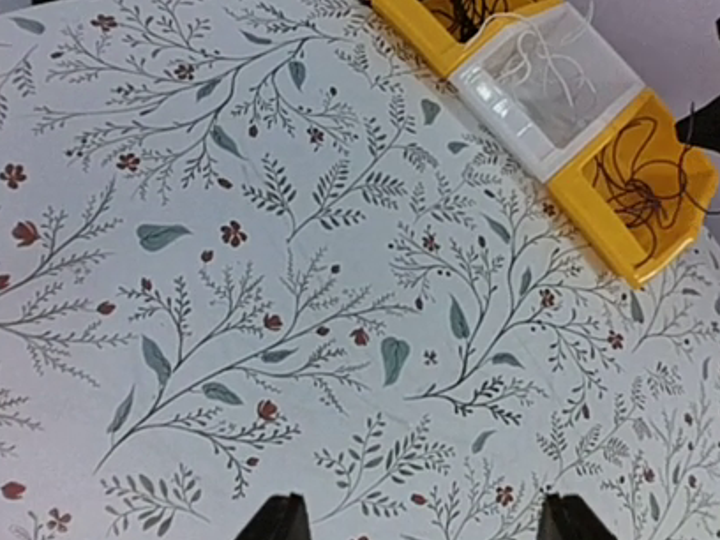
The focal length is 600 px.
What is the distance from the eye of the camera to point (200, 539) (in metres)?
0.280

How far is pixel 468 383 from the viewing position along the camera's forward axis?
388 millimetres

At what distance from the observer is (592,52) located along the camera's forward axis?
54.2 centimetres

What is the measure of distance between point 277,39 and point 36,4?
0.199 meters

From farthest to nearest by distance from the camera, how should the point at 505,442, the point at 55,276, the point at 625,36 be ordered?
1. the point at 625,36
2. the point at 505,442
3. the point at 55,276

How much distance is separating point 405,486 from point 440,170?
9.63 inches

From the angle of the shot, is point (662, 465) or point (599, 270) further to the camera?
point (599, 270)

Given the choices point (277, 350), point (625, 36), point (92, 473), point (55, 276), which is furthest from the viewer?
point (625, 36)

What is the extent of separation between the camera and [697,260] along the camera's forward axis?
1.883 feet

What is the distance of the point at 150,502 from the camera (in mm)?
279

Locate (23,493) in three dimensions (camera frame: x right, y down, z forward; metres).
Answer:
(-0.166, 0.111, 0.253)

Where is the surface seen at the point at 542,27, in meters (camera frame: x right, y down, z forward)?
(0.164, -0.220, 0.498)

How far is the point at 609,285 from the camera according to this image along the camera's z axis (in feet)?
1.611

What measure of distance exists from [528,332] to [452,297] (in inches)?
2.62

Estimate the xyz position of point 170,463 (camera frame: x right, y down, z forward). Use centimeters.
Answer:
(-9.9, 10.0, 29.2)

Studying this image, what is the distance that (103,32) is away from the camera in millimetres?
387

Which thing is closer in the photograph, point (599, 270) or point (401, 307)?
point (401, 307)

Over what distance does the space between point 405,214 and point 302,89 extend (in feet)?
0.409

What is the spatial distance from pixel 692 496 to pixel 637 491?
2.75 inches

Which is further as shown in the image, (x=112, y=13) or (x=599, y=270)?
(x=599, y=270)

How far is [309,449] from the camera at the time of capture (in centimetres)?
32.6

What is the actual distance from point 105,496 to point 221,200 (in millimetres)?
192

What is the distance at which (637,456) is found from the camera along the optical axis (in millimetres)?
419
